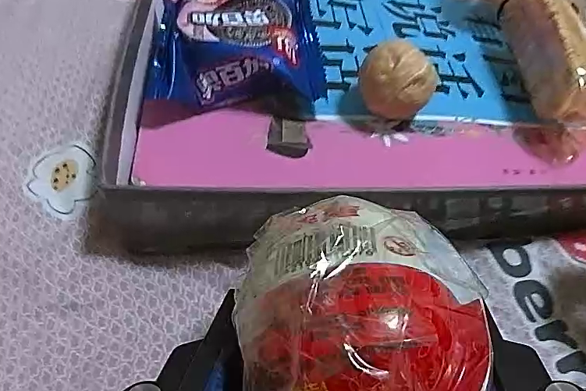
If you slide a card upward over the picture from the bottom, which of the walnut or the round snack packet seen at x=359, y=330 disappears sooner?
the round snack packet
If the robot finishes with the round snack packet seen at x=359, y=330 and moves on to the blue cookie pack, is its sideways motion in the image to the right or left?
left
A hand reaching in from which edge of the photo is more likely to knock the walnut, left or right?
right
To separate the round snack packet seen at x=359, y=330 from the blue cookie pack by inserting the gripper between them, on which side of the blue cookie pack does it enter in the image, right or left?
right
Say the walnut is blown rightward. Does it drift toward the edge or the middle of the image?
the edge
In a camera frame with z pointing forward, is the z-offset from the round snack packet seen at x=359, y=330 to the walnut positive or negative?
positive
